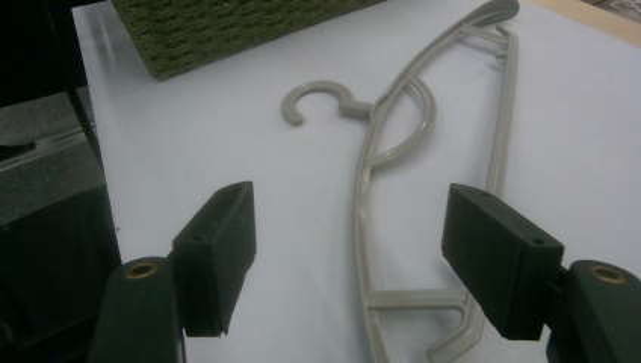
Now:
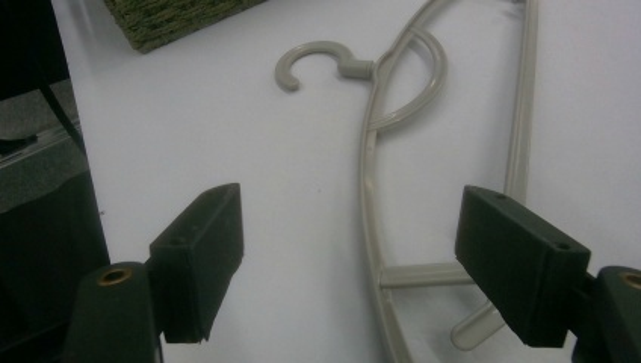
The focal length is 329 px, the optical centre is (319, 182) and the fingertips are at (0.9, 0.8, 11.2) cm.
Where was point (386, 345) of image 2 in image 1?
[371, 360]
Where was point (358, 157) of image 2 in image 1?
[354, 190]
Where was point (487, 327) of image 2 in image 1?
[459, 347]
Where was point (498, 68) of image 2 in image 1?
[480, 116]
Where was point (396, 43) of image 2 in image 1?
[392, 87]
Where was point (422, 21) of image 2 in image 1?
[415, 69]
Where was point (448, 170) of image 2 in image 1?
[433, 205]
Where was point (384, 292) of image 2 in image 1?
[372, 313]
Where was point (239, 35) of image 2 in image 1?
[250, 70]
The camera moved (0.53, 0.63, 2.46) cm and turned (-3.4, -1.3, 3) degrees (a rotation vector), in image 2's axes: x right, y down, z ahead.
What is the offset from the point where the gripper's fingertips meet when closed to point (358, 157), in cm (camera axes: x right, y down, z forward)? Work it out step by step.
Same point in image 1: (354, 190)
Lens distortion: small
Without the rotation = (354, 190) rotated by (3.4, 1.3, -3) degrees = (361, 168)
Parallax in y = 168 - 157 = 11 px
Pixels from centre = 168 - 182 = -14 px
Depth = (focal length · move down - pixels from centre · move ahead) / parallax = (329 · 0.63 - (-14) · 2.46) / 11 = (207.27 - (-34.44)) / 11 = 241.71 / 11 = 22.0 cm
Right of the camera = (x - centre x) · depth / focal length = (358 - 319) · 22.0 / 329 = 2.6 cm
Down from the camera = (y - centre y) · depth / focal length = (157 - 182) · 22.0 / 329 = -1.7 cm
From the fingertips = (right, down, depth) - fingertips = (2.6, -1.7, 22.0) - (0.9, 0.8, 11.2) = (1.7, -2.5, 10.8) cm
Would the fingertips close on that exact spot? no
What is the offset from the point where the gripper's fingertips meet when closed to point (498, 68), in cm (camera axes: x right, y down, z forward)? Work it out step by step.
Same point in image 1: (480, 116)
Lens distortion: small
Without the rotation = (480, 116) rotated by (3.4, 1.3, -3) degrees = (488, 86)
Parallax in y = 86 - 68 = 18 px
Pixels from centre = 86 - 182 = -96 px
Depth = (focal length · move down - pixels from centre · move ahead) / parallax = (329 · 0.63 - (-96) · 2.46) / 18 = (207.27 - (-236.16)) / 18 = 443.43 / 18 = 24.6 cm
Right of the camera = (x - centre x) · depth / focal length = (498 - 319) · 24.6 / 329 = 13.4 cm
Down from the camera = (y - centre y) · depth / focal length = (68 - 182) · 24.6 / 329 = -8.5 cm
From the fingertips = (right, down, depth) - fingertips = (13.4, -8.5, 24.6) - (0.9, 0.8, 11.2) = (12.5, -9.3, 13.4) cm
Would the fingertips close on that exact spot? no
